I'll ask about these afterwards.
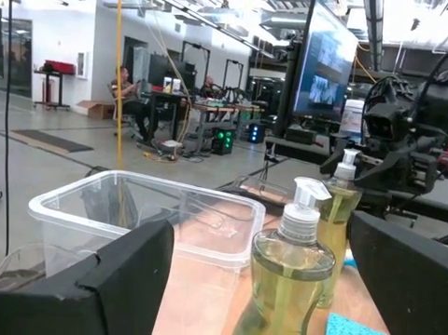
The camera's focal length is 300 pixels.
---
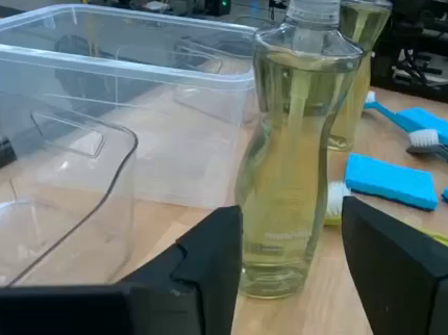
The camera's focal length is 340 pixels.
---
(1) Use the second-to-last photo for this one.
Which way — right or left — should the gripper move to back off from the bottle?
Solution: left
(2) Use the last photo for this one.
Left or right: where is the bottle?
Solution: right
